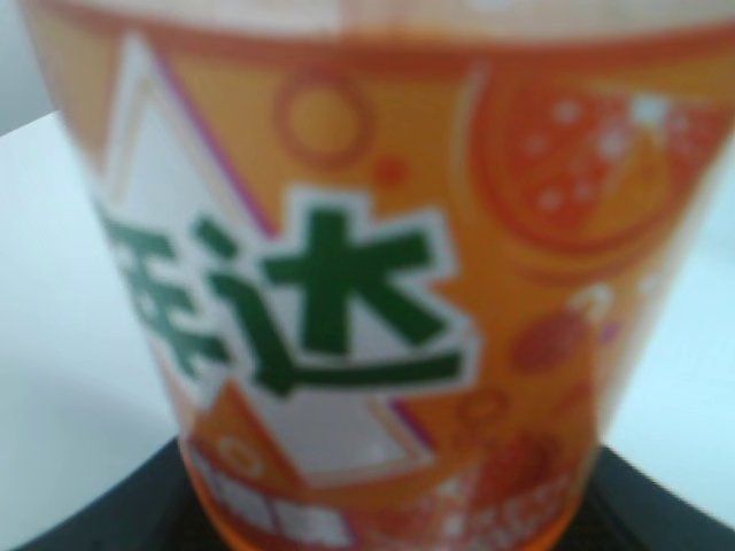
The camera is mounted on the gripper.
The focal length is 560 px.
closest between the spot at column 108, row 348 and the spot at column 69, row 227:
spot at column 108, row 348
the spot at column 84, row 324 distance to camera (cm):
22.3
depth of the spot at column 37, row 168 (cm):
31.2
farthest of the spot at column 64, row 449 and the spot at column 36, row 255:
spot at column 36, row 255
